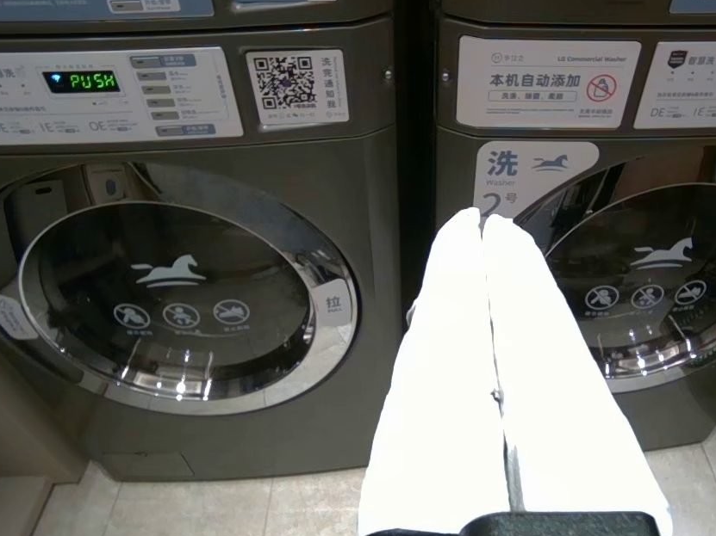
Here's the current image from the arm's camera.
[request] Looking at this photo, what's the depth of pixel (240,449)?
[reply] I'd say 118.9 centimeters.
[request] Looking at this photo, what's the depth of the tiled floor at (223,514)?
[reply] I'd say 125.7 centimeters.
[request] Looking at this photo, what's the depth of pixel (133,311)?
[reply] I'd say 90.8 centimeters.
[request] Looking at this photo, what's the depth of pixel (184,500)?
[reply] I'd say 129.0 centimeters.
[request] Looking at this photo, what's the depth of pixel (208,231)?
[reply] I'd say 79.0 centimeters.
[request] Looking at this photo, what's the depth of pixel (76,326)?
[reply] I'd say 95.1 centimeters.
